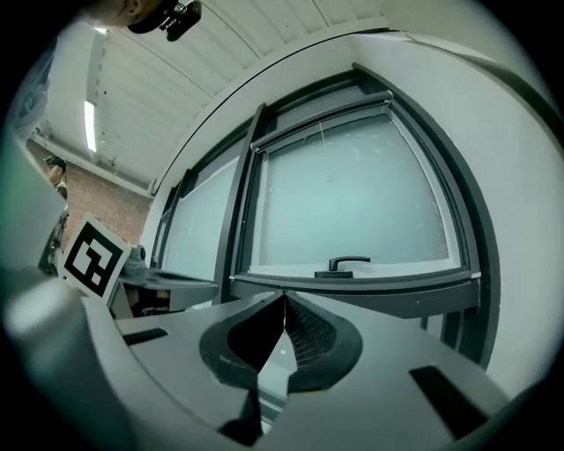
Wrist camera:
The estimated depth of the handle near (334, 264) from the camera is 0.381 meters.
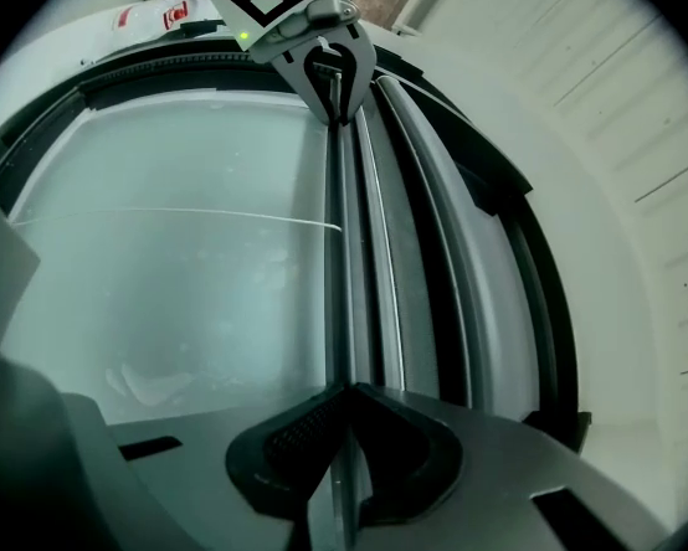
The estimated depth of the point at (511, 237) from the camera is 0.562 meters.
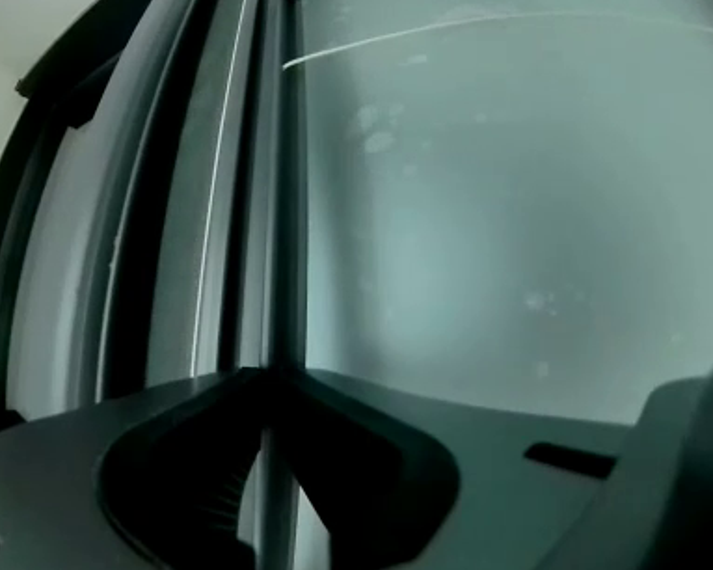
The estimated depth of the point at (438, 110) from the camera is 0.170 meters.
